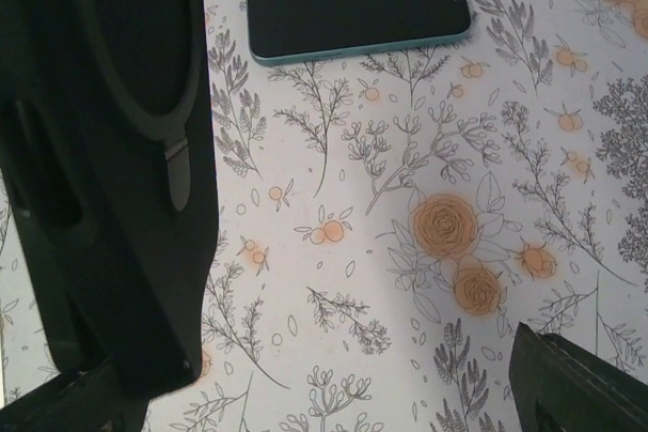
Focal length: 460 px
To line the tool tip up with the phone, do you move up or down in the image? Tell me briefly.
In the picture, up.
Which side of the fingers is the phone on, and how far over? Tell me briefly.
Around 2.4 cm to the right.
